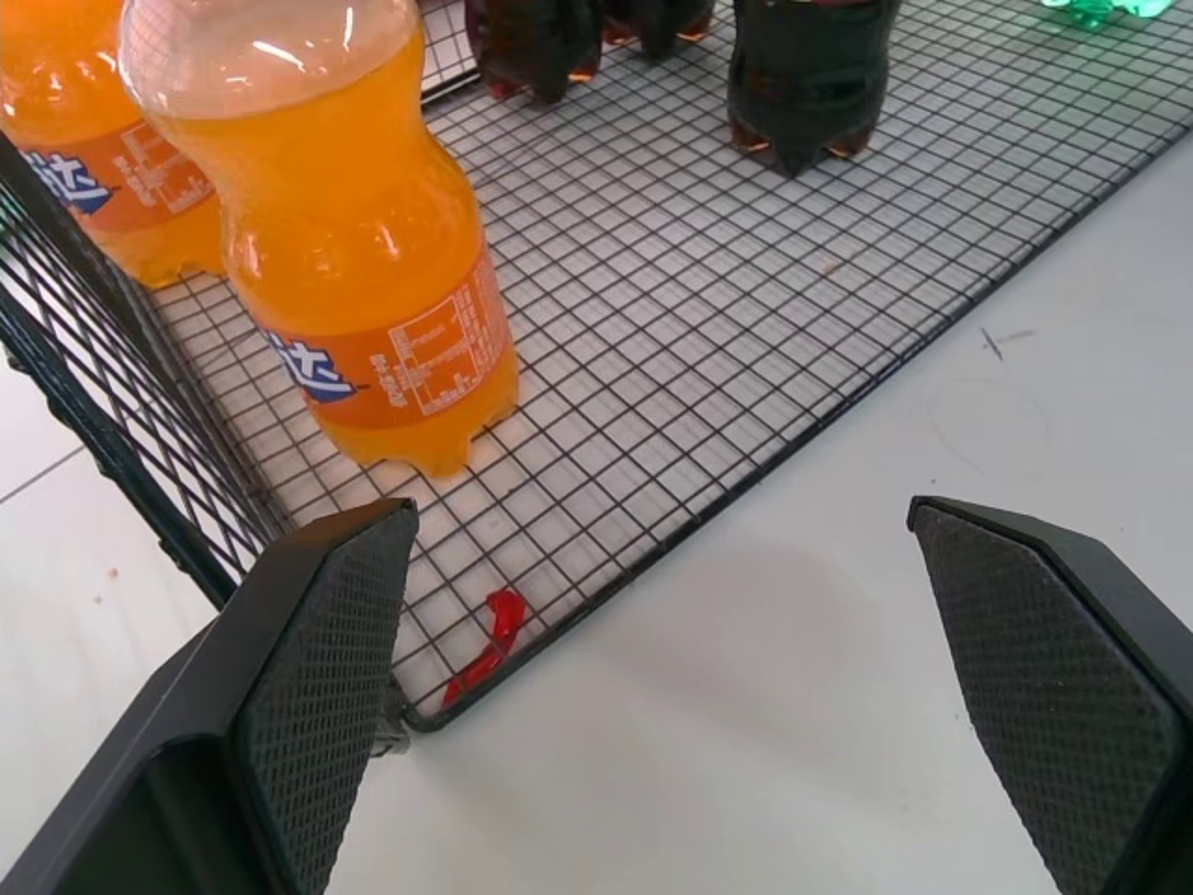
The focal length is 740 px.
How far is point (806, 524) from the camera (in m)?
0.199
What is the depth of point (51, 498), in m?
0.233
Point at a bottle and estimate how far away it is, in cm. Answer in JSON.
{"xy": [355, 237], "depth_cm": 15.7}
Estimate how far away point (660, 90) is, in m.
0.342
